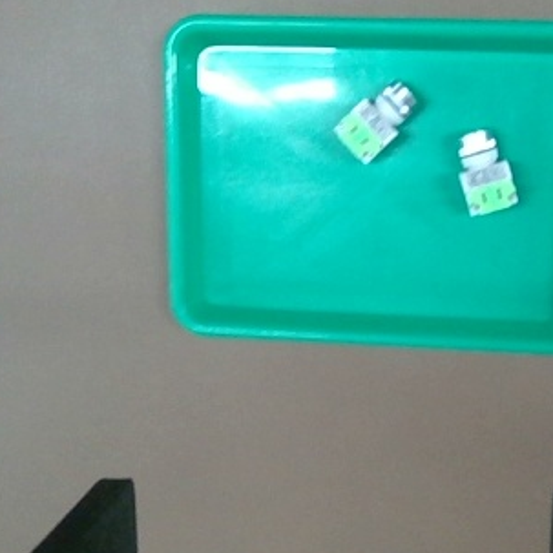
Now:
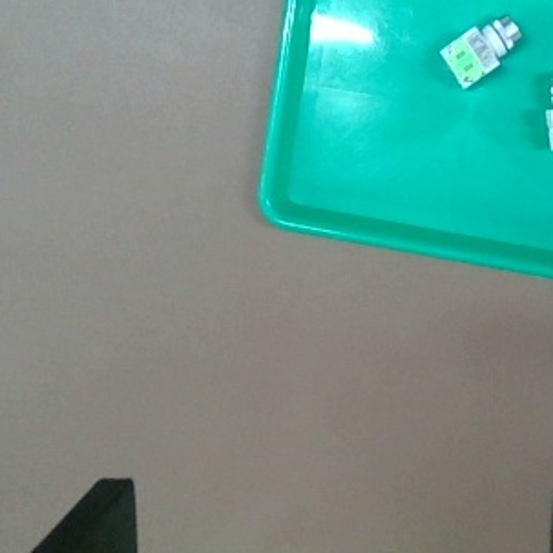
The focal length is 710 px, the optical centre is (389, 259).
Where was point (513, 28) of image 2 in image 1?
[406, 93]
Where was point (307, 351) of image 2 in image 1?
[251, 457]
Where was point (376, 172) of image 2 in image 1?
[292, 262]
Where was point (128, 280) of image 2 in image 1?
[57, 406]
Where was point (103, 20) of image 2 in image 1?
out of view
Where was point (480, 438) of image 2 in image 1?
[450, 527]
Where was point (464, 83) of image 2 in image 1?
[364, 158]
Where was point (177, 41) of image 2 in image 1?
[67, 155]
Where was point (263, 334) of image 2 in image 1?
[203, 445]
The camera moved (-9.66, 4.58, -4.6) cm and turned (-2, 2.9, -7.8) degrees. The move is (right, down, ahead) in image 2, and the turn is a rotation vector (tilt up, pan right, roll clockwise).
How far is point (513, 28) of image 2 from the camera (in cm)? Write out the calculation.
Match in image 1: (406, 93)
Lens distortion: small
With the camera's turn undone = (406, 93) rotated by (2, -2.9, 7.8) degrees = (394, 68)
Disparity in x = 394 - 513 = -119 px
Pixels from centre = 394 - 389 = 5 px
Depth = (focal length × move right - pixels from centre × move ahead) / disparity = (710 × (-9.66) - 5 × (-4.6)) / (-119) = (-6858.6 - (-23)) / (-119) = -6835.6 / (-119) = 57.4 cm
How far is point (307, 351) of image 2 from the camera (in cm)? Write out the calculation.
Match in image 1: (251, 457)
Lens distortion: small
With the camera's turn undone = (251, 457) rotated by (2, -2.9, 7.8) degrees = (191, 410)
Disparity in x = 191 - 307 = -116 px
Pixels from centre = 191 - 389 = -198 px
Depth = (focal length × move right - pixels from centre × move ahead) / disparity = (710 × (-9.66) - (-198) × (-4.6)) / (-116) = (-6858.6 - 910.8) / (-116) = -7769.4 / (-116) = 67.0 cm
